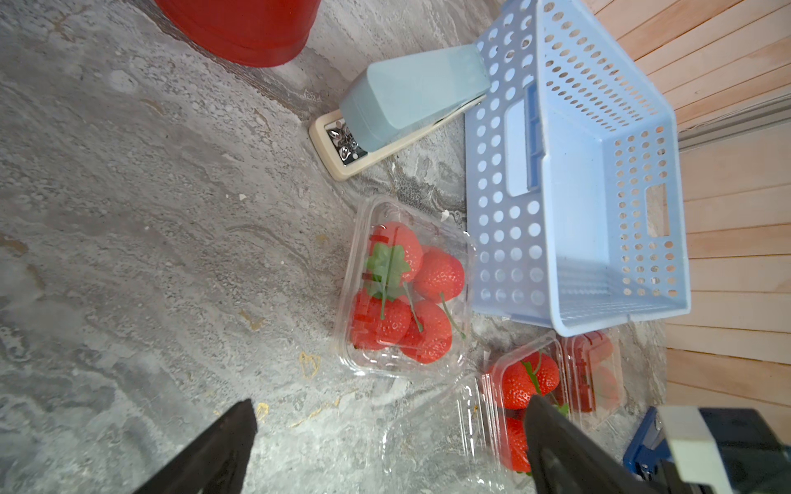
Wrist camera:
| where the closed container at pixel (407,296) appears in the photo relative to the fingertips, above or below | Above. |
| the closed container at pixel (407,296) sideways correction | Right: 11 mm. |
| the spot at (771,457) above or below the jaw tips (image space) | Below. |
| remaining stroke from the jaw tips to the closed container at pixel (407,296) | 78 mm. |
